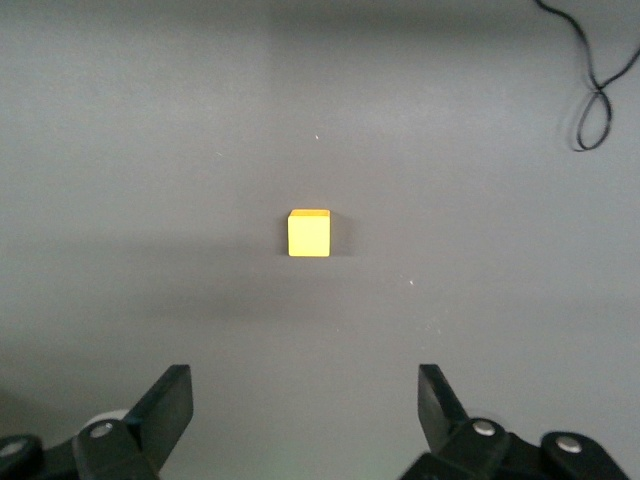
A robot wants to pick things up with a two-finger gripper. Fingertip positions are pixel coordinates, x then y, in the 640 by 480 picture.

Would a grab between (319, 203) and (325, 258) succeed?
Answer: Yes

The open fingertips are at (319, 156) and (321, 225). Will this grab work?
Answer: No

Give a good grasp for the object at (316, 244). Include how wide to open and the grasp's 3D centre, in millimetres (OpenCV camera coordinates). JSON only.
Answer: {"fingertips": [[283, 231], [336, 232]], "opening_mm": 69, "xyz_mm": [-16, -12, 497]}

